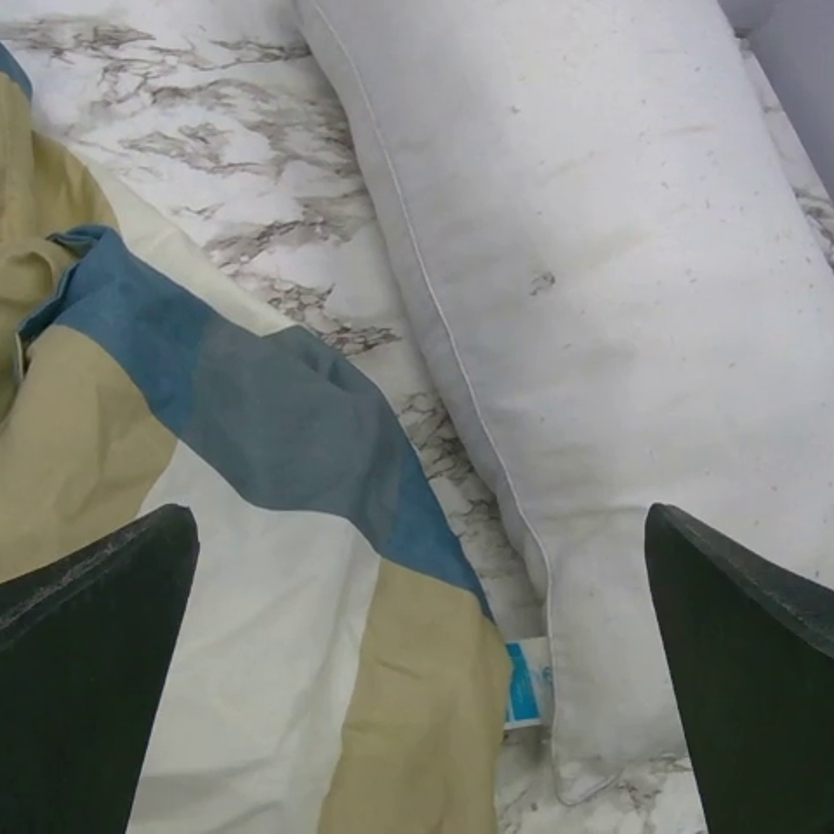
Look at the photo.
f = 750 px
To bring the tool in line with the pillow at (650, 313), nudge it right.
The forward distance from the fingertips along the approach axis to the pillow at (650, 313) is 0.21 m.
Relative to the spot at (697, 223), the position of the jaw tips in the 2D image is lower.
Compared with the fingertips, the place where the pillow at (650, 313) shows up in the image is higher.
